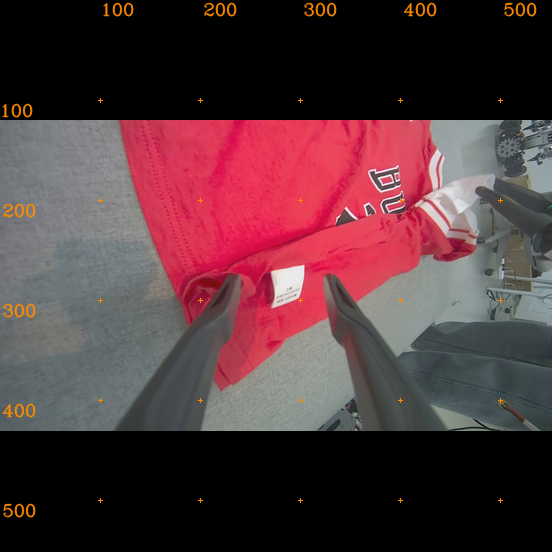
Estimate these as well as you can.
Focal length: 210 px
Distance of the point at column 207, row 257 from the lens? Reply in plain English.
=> 14.0 centimeters from the camera.
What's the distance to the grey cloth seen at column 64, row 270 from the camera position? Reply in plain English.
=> Around 10.2 centimeters.
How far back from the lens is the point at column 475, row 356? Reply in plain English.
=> Approximately 62.7 centimeters.
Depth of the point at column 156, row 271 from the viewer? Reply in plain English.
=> Looks like 12.5 centimeters.
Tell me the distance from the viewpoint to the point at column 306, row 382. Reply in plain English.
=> 20.5 centimeters, roughly.
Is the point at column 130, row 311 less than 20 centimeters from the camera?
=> Yes
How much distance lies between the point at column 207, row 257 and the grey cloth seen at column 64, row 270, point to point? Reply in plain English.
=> I'd say 7.3 centimeters.
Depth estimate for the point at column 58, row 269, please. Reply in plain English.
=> About 10.1 centimeters.
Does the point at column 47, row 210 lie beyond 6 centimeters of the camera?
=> Yes
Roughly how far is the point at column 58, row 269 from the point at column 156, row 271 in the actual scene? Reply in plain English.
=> Looks like 4.5 centimeters.
